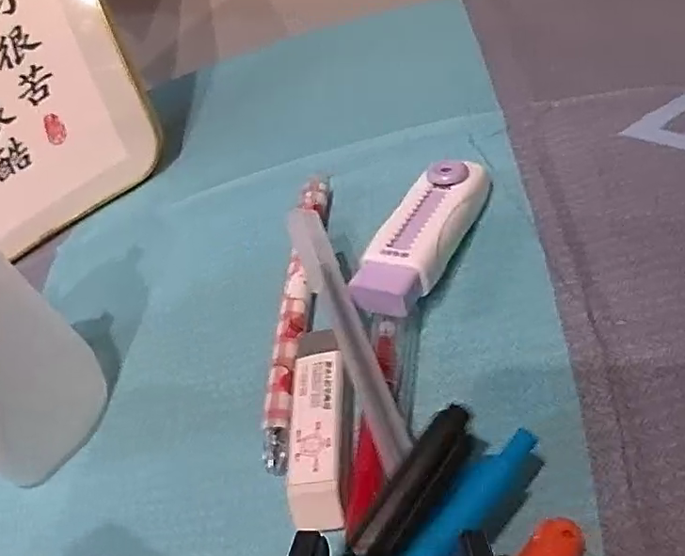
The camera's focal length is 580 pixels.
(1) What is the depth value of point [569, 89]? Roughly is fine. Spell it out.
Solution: two hundred fifty-six millimetres
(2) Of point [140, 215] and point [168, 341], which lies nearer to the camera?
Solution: point [168, 341]
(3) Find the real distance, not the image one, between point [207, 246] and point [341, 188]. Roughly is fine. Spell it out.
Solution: sixty-six millimetres
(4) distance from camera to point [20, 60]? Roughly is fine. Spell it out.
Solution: two hundred ninety-nine millimetres
